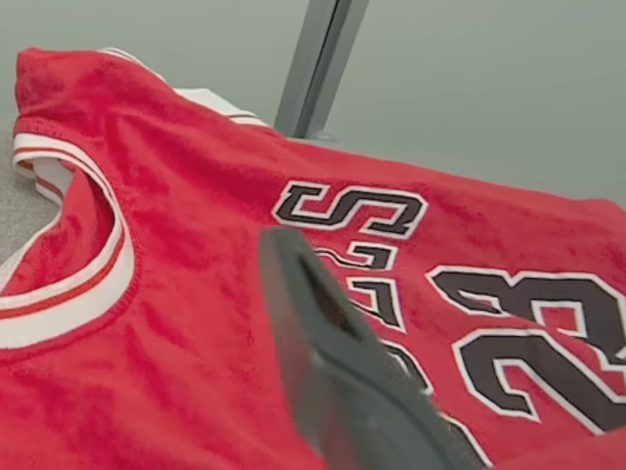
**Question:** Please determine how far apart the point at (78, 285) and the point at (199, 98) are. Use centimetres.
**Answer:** ~16.1 cm

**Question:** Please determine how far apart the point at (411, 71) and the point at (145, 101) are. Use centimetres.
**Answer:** ~51.7 cm

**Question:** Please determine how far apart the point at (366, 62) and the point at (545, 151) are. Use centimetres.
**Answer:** ~27.0 cm

